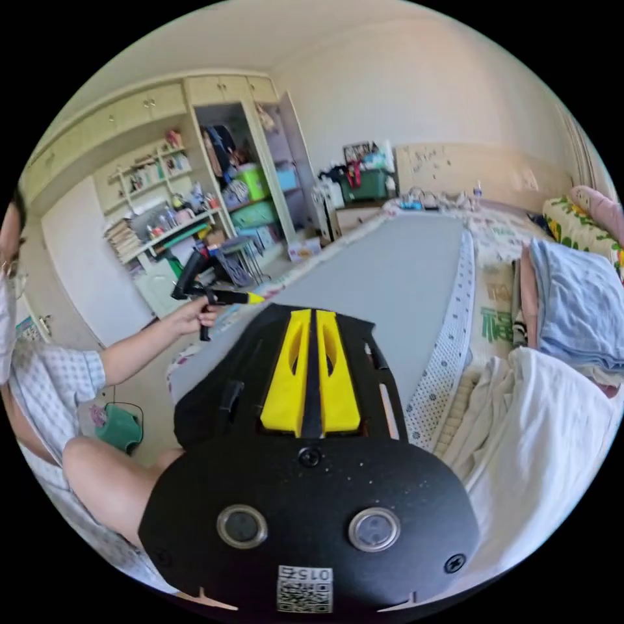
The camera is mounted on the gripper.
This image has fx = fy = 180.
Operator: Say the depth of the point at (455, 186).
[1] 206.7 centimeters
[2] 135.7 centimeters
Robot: [2]
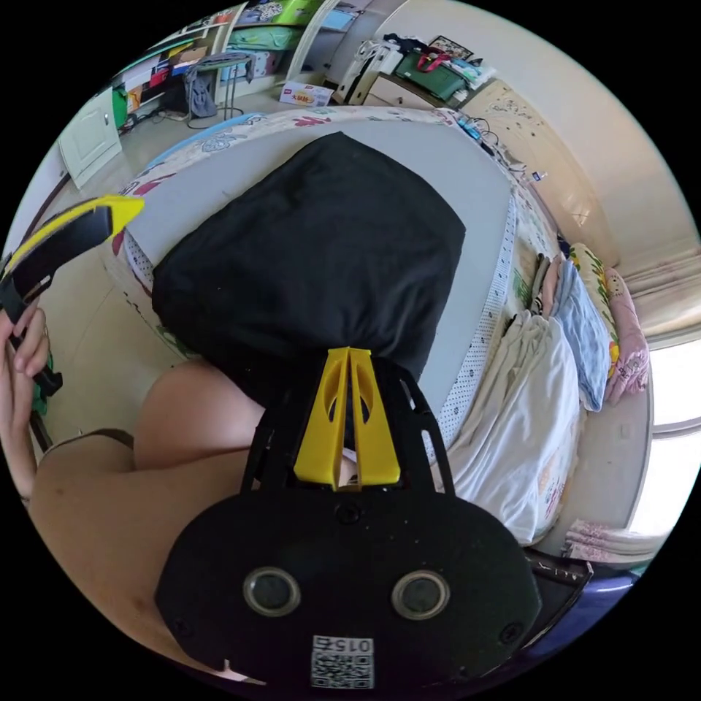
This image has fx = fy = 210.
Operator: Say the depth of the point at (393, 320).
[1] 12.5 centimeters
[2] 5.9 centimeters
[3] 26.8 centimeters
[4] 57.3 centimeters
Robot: [3]
